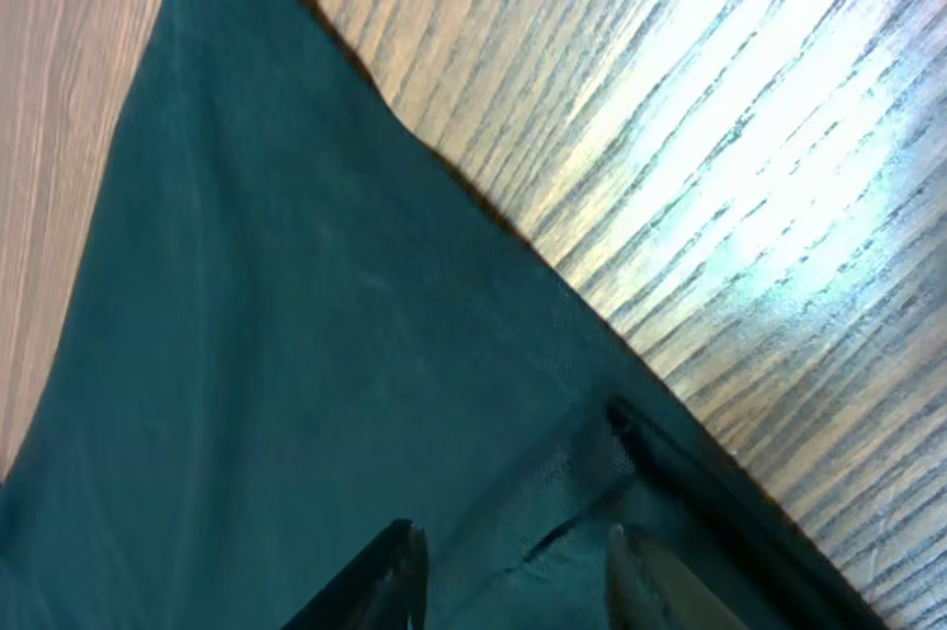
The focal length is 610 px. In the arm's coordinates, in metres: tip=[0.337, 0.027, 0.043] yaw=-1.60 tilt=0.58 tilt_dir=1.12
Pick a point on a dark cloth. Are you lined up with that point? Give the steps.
Dark cloth: pixel (339, 370)
Going straight down, the gripper lands at: (629, 446)
Error right in the image ≈ -0.096 m
Error up in the image ≈ 0.003 m
Image right, in the arm's axes = (cos(yaw), sin(yaw)) = (cos(-1.60), sin(-1.60)) = (-0.029, -1.000)
Image up, in the arm's axes = (-sin(yaw), cos(yaw)) = (1.000, -0.029)
Move = error right × image right + error up × image up = -0.096 × (-0.029, -1.000) + 0.003 × (1.000, -0.029) = (0.006, 0.096) m
New position = tip + move = (0.337, 0.027) + (0.006, 0.096) = (0.343, 0.123) m
Distance to move = √(0.006² + 0.096²) = 0.096 m
Lined up (within 0.02 m)? 0.096 ≥ 0.02, so no
